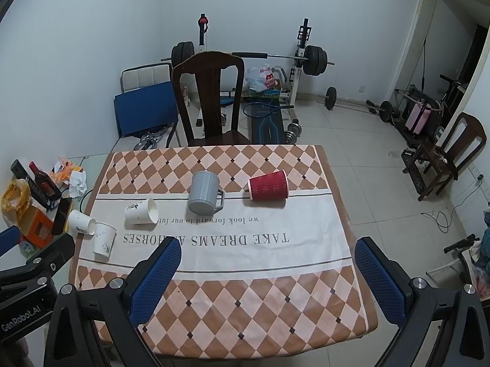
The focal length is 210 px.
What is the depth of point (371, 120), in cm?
238.2
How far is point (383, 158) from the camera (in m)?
1.887
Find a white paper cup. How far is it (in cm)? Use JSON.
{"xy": [143, 212], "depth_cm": 46.7}
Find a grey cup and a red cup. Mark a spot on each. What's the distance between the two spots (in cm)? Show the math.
Grey cup: pixel (205, 191), depth: about 51.6 cm
Red cup: pixel (272, 186), depth: about 55.7 cm
Gap across the image: about 17.3 cm
Depth gap = 55.7 - 51.6 = 4.1 cm
Straight-line distance = sqrt(gap across the image^2 + depth gap^2) = sqrt(17.3^2 + 4.1^2) = 17.8 cm
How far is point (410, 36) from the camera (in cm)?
167.4
